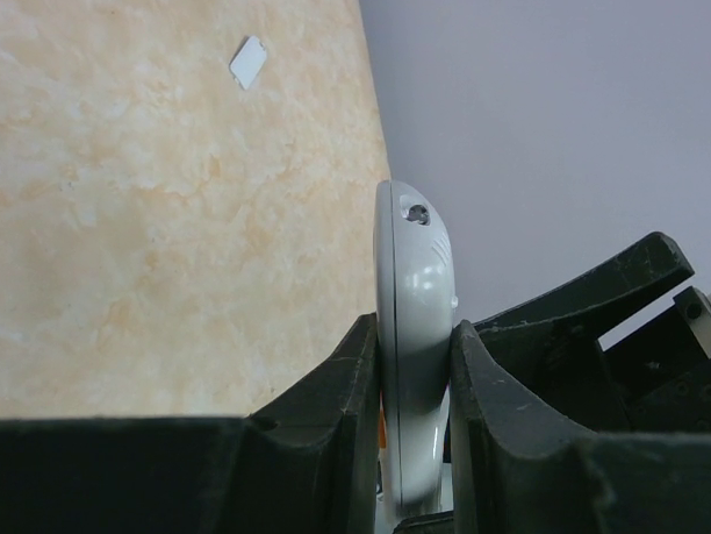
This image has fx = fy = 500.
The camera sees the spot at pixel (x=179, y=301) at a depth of 0.402 m.
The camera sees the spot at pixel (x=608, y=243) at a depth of 0.767 m.
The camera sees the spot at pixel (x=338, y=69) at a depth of 0.710 m.
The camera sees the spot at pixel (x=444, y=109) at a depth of 0.845 m.
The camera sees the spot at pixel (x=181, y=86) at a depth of 0.434 m.
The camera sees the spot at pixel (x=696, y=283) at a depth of 0.721 m.
